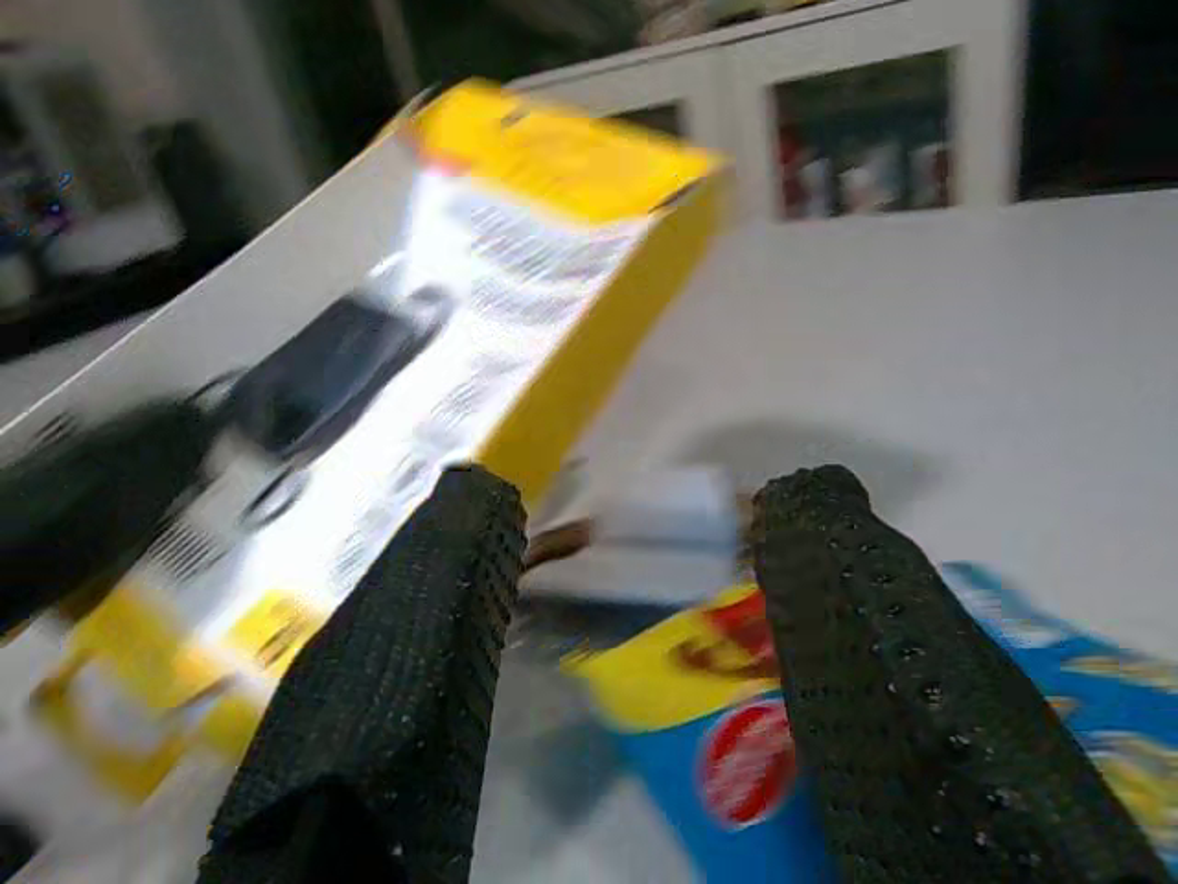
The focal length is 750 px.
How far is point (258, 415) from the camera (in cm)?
20.3
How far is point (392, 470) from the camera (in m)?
0.19
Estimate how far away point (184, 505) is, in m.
0.19
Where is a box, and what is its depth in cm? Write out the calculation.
Location: (488, 262)
Endpoints: (66, 641), (648, 135)
Size in pixels = sqrt((648 - 66)^2 + (641 - 135)^2) = 771 px
True size ≈ 20.8 cm
Distance = focal length * true size / size in pixels = 750 * 20.8 / 771 = 20.2 cm
